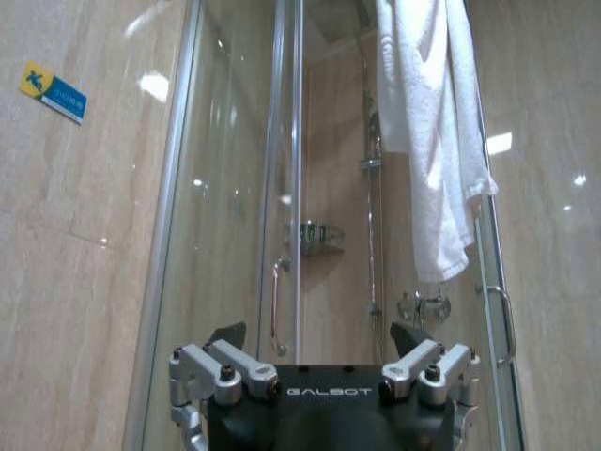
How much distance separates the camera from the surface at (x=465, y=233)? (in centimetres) 63.4 cm
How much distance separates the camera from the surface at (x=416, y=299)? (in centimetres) 132.8 cm
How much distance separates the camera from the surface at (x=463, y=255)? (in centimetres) 63.4 cm
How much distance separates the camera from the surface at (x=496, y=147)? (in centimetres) 127.7 cm
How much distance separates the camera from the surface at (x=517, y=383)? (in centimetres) 78.8 cm
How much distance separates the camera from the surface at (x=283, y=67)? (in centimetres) 80.5 cm
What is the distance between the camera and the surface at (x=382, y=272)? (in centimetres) 143.3 cm
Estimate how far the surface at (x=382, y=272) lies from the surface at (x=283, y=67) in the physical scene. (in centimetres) 88.8 cm
